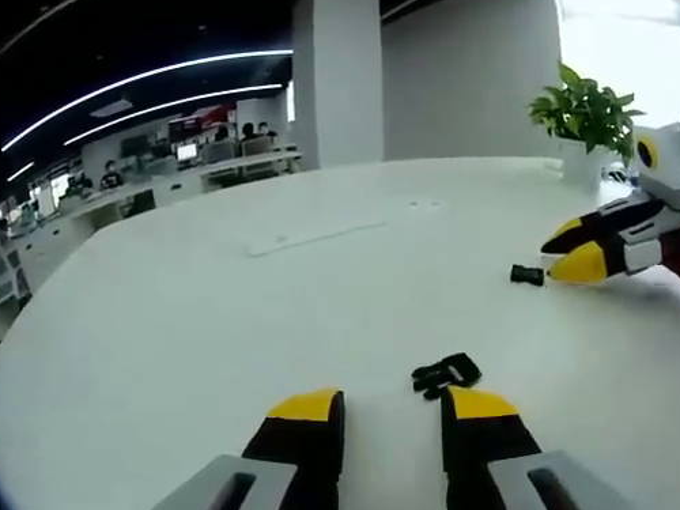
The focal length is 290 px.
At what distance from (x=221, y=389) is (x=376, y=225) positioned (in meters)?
0.258

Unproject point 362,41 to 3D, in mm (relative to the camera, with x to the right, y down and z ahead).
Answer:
(139, -2144, 2305)

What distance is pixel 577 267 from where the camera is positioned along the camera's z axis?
0.162m

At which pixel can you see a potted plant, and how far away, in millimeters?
(589, 119), 470 millimeters

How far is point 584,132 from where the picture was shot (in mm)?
480

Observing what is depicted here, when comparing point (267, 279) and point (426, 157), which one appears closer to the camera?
point (267, 279)

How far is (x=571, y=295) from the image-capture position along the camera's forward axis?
0.527 ft

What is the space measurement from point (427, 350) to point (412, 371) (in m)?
0.019

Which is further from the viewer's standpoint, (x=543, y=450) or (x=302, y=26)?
(x=302, y=26)

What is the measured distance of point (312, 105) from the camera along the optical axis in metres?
2.421

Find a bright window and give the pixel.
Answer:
(643, 38)

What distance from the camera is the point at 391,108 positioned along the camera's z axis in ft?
11.329

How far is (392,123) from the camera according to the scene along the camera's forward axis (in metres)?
3.515

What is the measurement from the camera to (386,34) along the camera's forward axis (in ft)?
10.134

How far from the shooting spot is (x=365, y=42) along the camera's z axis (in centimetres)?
232.0

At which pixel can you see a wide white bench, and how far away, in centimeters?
[208, 310], 20.2 centimeters

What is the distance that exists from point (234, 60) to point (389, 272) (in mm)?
5274

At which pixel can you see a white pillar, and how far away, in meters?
(337, 72), 2.336 meters

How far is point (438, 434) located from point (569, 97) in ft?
2.834

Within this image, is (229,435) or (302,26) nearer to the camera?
(229,435)

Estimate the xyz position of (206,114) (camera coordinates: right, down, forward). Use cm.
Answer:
(-255.1, -251.2, 441.7)
